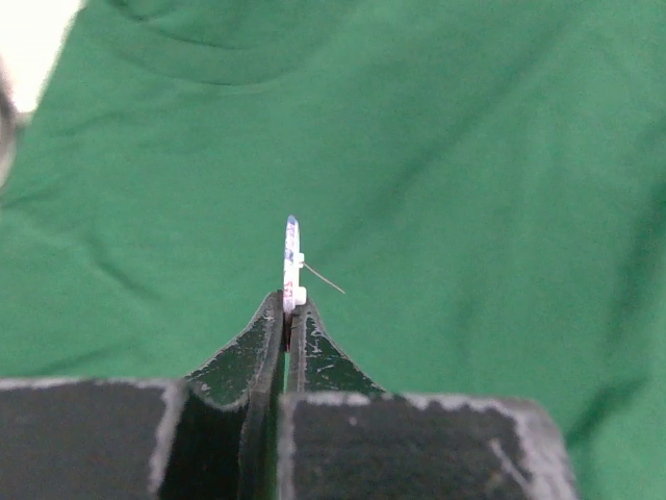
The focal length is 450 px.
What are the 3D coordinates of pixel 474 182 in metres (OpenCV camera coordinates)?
(0.092, -0.044, 0.300)

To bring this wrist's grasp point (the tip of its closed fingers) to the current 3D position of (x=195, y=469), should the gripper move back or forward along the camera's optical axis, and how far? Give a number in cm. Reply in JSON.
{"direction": "back", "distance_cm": 11.0}

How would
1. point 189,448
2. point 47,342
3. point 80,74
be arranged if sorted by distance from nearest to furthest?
1. point 189,448
2. point 80,74
3. point 47,342

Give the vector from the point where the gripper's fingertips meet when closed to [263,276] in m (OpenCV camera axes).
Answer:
(-0.034, 0.000, 0.157)

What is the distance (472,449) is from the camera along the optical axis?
0.103 feet

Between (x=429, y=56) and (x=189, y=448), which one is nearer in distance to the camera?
(x=189, y=448)

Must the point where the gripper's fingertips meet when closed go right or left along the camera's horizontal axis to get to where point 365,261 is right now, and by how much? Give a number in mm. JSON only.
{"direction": "right", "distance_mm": 35}

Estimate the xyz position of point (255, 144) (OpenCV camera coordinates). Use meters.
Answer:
(-0.051, -0.069, 0.294)

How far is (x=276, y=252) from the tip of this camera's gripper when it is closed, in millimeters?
158

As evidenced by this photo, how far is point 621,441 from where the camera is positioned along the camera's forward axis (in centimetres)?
32.8

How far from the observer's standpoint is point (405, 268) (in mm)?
308

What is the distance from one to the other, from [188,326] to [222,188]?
10.0 cm

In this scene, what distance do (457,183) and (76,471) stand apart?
294 millimetres

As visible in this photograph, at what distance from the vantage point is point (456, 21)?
11.15 inches

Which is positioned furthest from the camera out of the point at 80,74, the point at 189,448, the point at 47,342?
the point at 47,342

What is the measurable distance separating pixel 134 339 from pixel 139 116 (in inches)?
6.03

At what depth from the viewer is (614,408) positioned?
315mm

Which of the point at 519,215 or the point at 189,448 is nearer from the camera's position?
the point at 189,448

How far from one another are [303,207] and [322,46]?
103 mm

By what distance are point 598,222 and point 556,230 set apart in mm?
28

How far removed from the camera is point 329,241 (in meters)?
0.30

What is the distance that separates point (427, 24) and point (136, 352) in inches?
11.55

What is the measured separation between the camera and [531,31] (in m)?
0.28

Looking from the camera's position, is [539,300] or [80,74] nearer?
[80,74]

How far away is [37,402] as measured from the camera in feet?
0.10

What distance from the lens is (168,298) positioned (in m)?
0.31

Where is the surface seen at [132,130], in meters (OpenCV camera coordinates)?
(-0.132, -0.078, 0.289)
